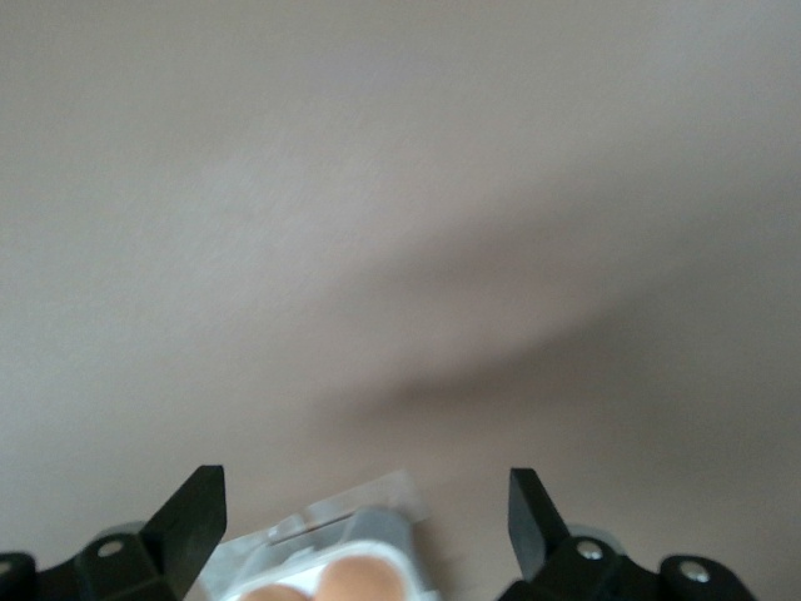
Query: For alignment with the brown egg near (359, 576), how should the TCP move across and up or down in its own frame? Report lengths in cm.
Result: Move the gripper 0.8cm to the left and 7.0cm down.
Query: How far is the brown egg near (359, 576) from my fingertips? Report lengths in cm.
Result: About 8.3cm from the brown egg near (359, 576).
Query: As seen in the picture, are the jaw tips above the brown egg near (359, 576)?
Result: Yes.
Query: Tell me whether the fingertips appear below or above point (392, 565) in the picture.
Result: The fingertips appear above point (392, 565) in the picture.
